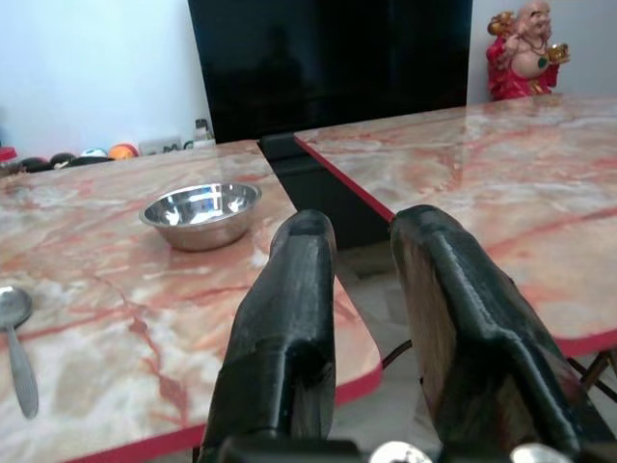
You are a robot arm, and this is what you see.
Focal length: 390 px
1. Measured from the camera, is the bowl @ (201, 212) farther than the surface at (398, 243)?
Yep.
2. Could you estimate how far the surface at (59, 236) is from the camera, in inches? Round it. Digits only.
20
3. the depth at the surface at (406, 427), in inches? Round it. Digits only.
36
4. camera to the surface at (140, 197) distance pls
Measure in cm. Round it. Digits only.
63
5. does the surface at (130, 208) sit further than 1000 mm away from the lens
Nope.
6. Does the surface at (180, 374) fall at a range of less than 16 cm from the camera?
Nope.
